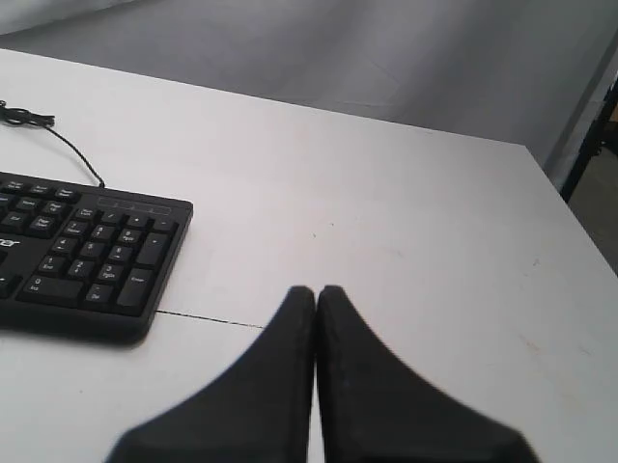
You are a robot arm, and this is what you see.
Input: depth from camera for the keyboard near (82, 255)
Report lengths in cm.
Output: 32.9
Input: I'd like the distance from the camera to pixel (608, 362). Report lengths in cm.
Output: 37.1
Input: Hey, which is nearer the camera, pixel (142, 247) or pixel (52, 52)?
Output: pixel (142, 247)
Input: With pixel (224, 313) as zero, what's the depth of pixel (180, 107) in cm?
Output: 25.9
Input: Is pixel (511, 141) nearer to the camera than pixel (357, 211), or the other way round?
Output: pixel (357, 211)
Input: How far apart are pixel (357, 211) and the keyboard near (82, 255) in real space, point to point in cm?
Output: 25.7
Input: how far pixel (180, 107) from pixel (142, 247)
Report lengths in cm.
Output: 30.1
